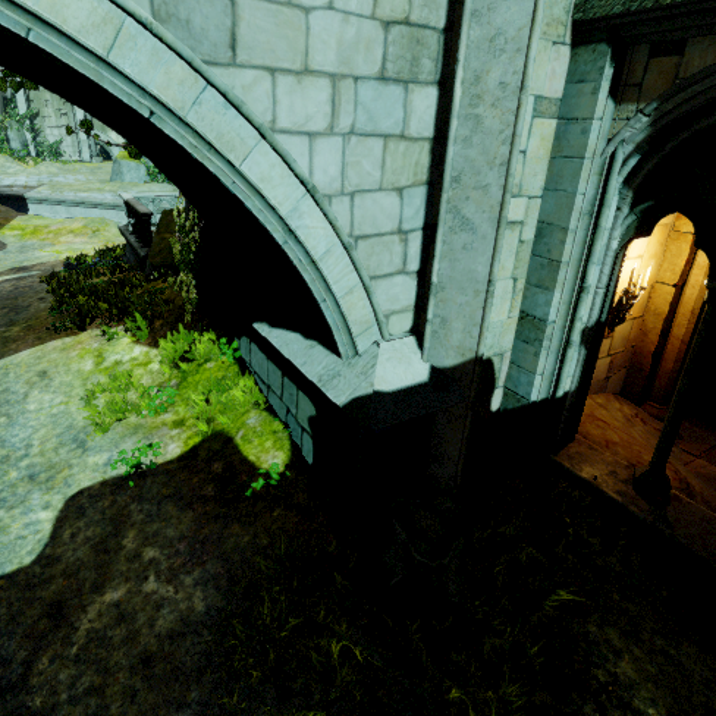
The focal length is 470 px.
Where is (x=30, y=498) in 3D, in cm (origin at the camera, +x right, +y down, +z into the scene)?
(-395, 167, 550)

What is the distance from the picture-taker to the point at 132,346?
7.65 meters

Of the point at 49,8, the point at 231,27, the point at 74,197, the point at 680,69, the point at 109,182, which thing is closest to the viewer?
the point at 49,8

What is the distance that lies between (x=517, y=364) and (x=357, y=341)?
7.15 ft

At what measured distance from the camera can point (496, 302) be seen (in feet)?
17.3

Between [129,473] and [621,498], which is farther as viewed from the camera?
[129,473]

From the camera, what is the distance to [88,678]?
13.1 feet

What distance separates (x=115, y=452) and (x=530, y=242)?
5723 mm

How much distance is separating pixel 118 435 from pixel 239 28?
531 cm

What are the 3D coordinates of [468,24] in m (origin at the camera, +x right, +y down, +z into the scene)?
(0.86, -2.61, 3.56)

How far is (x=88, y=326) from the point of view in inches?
332

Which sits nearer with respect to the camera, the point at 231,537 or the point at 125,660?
the point at 125,660

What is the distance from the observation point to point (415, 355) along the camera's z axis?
4859 mm

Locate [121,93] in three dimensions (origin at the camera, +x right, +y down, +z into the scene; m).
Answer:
(-1.56, -1.75, 2.86)

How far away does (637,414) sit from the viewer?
7.44 m

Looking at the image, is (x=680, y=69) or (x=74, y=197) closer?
(x=680, y=69)

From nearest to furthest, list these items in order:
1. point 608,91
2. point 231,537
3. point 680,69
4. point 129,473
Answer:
point 680,69 → point 608,91 → point 231,537 → point 129,473

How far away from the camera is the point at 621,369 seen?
24.7 feet

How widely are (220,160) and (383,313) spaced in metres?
2.17

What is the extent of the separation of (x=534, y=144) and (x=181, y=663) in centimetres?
574

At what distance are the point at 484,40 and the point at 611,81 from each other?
1.44m

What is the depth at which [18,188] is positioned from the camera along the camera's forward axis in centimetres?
1987

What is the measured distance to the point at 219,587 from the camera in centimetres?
463
